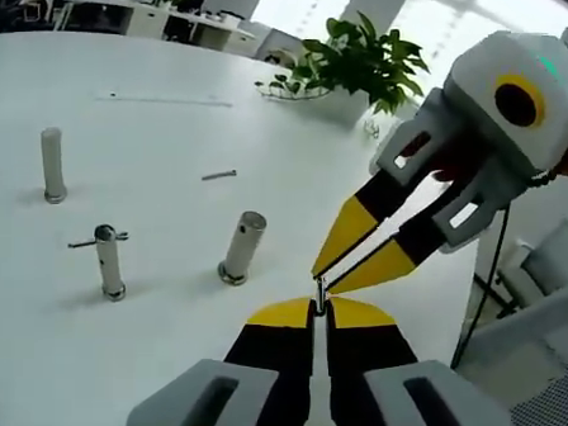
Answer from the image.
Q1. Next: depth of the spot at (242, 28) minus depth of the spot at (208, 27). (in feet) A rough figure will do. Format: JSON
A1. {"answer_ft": 2}

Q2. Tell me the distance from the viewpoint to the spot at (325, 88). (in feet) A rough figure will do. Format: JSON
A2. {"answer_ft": 2}

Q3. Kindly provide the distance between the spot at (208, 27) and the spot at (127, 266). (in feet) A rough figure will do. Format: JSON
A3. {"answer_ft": 12}

